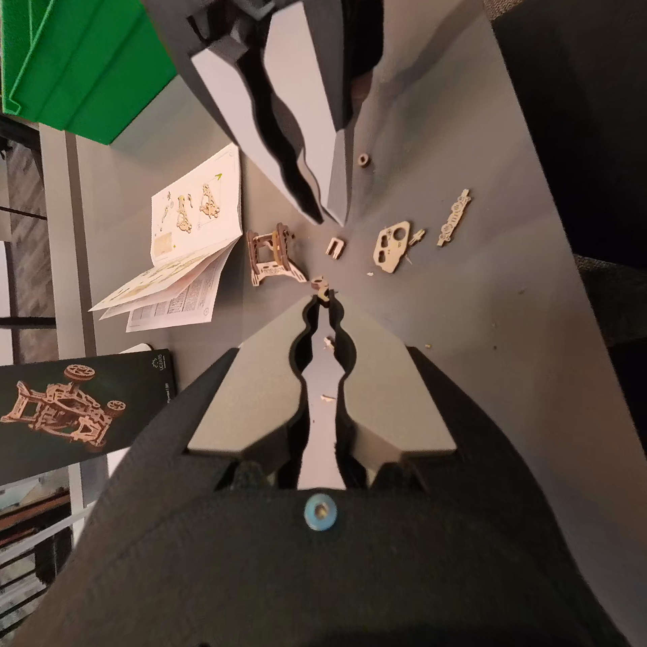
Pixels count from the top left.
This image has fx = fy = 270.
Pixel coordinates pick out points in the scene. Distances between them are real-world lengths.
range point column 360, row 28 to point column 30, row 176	473.2 cm
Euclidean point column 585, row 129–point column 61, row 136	78.7 cm
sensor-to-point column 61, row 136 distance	51.8 cm
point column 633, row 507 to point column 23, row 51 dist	70.2 cm
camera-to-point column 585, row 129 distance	17.8 cm
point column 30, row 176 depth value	308.3 cm
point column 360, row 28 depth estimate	11.1 cm
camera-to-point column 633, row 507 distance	11.9 cm
